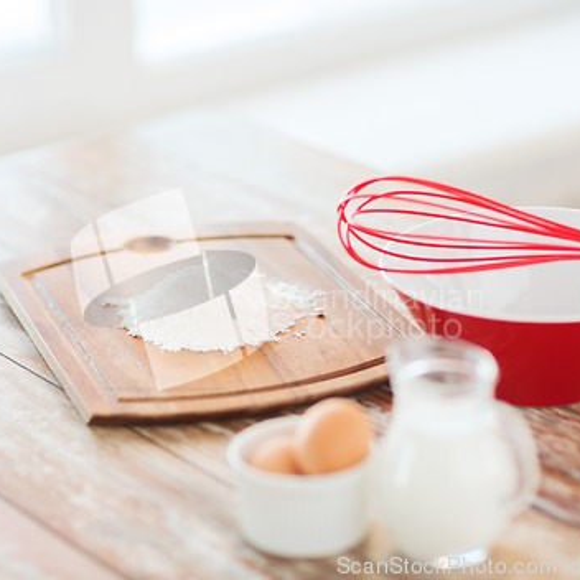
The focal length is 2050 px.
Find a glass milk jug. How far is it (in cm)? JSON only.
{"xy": [450, 453], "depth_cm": 121.5}
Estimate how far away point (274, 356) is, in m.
1.515
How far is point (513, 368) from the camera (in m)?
1.437
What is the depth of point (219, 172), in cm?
196.0
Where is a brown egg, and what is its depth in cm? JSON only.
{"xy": [332, 437], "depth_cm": 125.2}
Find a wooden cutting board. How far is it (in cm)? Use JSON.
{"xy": [188, 374], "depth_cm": 148.8}
